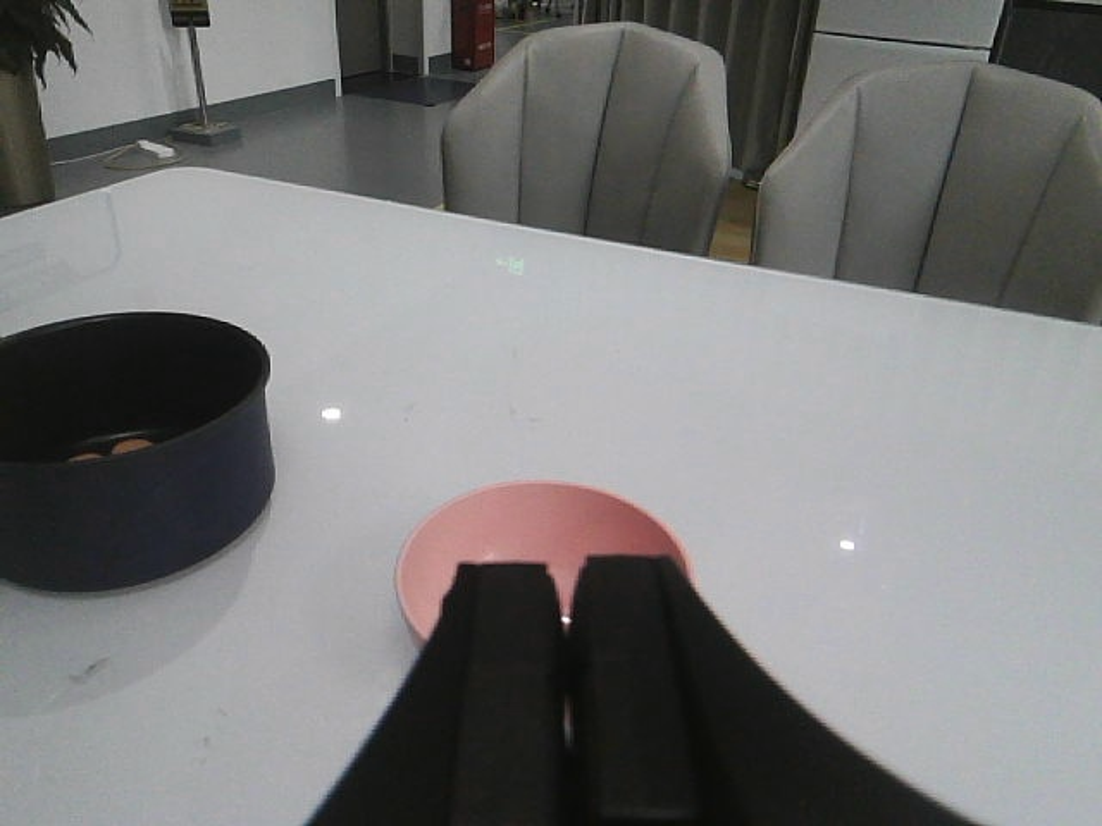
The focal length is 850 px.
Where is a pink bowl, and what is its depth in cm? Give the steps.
Pixel: (553, 523)
Endpoints: (397, 572), (668, 530)
Size in the image = sqrt((668 - 397)^2 + (572 - 530)^2) = 274 px
True size ≈ 13.1 cm
Distance = focal length * true size / size in the image = 850 * 13.1 / 274 = 40.6 cm
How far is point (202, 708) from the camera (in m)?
0.383
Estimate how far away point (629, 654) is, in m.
0.092
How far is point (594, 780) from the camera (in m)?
0.077
